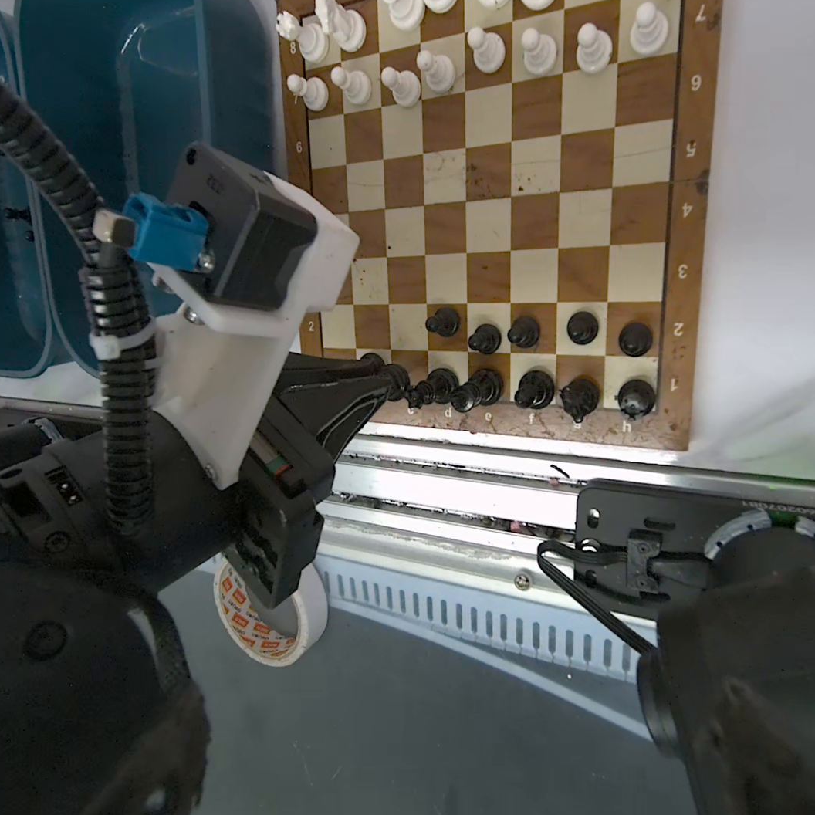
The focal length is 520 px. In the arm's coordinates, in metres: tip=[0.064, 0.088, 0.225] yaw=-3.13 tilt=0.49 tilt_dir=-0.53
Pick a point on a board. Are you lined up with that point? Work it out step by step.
Board: at (517, 194)
Spot straight below the gripper: (607, 437)
Offset right in the image ≈ -0.052 m
Offset up in the image ≈ 0.117 m
Image right, in the arm's axes = (cos(yaw), sin(yaw)) = (cos(-3.13), sin(-3.13)) = (-1.000, -0.012)
Image up, in the arm's axes = (-sin(yaw), cos(yaw)) = (0.012, -1.000)
Move = offset right × image right + offset up × image up = -0.052 × (-1.000, -0.012) + 0.117 × (0.012, -1.000) = (0.053, -0.116) m
New position = tip + move = (0.064, 0.088) + (0.053, -0.116) = (0.117, -0.028) m
Length of the move = √(0.053² + (-0.116)²) = 0.128 m
Lined up (within 0.02 m)? 0.128 ≥ 0.02, so no
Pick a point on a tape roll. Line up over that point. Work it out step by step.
Tape roll: at (265, 644)
Spot straight below the gripper: (607, 437)
Offset right in the image ≈ -0.254 m
Offset up in the image ≈ -0.188 m
Image right, in the arm's axes = (cos(yaw), sin(yaw)) = (cos(-3.13), sin(-3.13)) = (-1.000, -0.012)
Image up, in the arm's axes = (-sin(yaw), cos(yaw)) = (0.012, -1.000)
Move = offset right × image right + offset up × image up = -0.254 × (-1.000, -0.012) + (-0.188) × (0.012, -1.000) = (0.252, 0.191) m
New position = tip + move = (0.064, 0.088) + (0.252, 0.191) = (0.316, 0.279) m
Length of the move = √(0.252² + 0.191²) = 0.316 m
Lined up before the move (within 0.02 m)? 0.316 ≥ 0.02, so no
